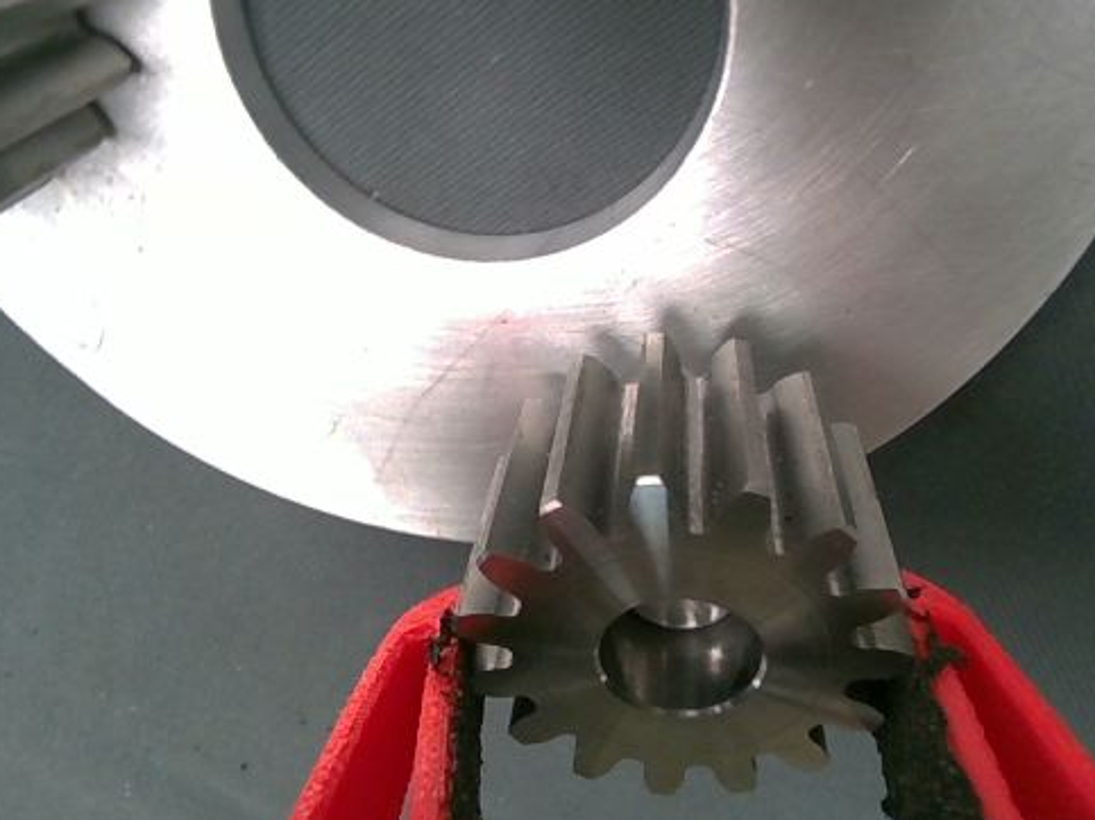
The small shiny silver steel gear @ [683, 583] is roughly 4 cm across.
